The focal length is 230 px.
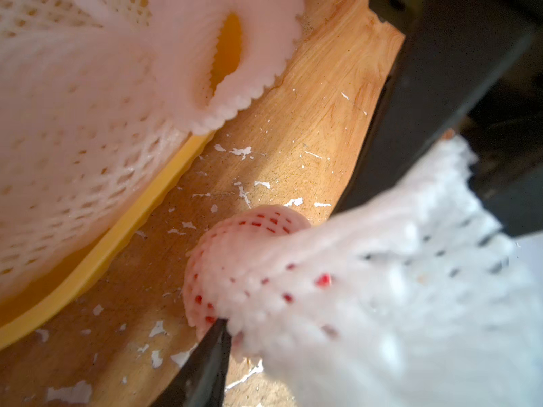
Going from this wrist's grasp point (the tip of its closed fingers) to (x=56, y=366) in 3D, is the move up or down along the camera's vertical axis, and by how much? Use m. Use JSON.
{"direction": "down", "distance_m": 0.033}

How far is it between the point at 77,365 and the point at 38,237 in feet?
0.249

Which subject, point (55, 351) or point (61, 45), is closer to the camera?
point (61, 45)

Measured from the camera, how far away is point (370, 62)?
1.062 feet

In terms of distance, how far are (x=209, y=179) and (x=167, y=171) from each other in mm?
75

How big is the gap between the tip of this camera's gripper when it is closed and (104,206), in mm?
92

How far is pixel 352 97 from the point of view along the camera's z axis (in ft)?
0.931

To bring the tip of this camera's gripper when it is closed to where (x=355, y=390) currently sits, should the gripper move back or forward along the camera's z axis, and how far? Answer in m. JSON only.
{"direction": "back", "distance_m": 0.039}

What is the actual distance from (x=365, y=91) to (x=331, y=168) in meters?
0.140

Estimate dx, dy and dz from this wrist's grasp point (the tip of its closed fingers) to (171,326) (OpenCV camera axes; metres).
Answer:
(-0.069, 0.025, 0.055)

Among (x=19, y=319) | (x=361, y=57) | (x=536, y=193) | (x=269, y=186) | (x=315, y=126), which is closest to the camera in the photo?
(x=536, y=193)

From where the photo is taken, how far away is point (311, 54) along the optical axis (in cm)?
28.1

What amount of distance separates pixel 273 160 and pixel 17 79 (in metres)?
0.159

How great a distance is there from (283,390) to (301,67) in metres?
0.294

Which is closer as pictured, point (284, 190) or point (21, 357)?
point (21, 357)

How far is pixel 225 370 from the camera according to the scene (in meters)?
0.090

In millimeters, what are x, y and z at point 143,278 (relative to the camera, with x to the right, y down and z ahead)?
(-82, 45, 153)

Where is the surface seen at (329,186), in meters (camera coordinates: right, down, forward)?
(0.059, -0.017, 0.229)

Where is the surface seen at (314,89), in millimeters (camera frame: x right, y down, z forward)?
(51, -126, 264)

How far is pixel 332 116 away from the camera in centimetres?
26.0

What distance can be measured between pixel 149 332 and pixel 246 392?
7.2 cm

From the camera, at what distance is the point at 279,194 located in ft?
0.676

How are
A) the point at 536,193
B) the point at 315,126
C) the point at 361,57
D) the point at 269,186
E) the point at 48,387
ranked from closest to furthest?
the point at 536,193, the point at 48,387, the point at 269,186, the point at 315,126, the point at 361,57

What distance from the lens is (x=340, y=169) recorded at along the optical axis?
240 millimetres

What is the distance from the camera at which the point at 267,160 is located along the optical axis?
212 mm

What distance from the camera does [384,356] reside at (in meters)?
0.060

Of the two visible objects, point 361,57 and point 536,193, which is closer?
point 536,193
